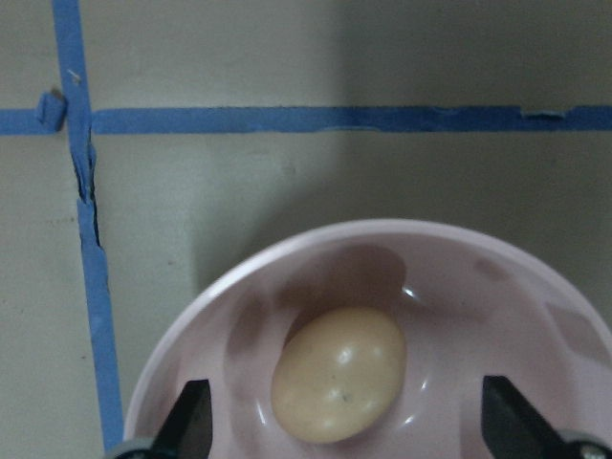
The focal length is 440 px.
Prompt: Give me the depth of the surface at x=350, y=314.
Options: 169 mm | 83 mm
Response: 169 mm

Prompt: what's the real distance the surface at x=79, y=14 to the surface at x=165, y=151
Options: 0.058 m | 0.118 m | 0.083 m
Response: 0.058 m

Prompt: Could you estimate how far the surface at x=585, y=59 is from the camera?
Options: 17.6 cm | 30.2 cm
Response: 17.6 cm

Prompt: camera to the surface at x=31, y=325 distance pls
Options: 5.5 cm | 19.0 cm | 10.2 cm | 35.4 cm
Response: 19.0 cm

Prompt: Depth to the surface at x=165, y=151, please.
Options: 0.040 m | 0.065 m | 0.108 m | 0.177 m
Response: 0.177 m

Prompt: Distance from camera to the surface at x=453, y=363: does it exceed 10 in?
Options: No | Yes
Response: No

